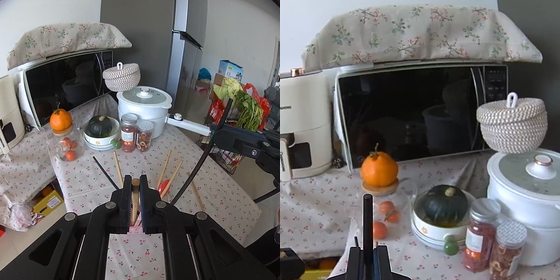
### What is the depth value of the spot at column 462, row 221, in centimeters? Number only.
53.9

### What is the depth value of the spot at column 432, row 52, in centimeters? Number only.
61.1

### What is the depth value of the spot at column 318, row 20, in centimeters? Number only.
79.4

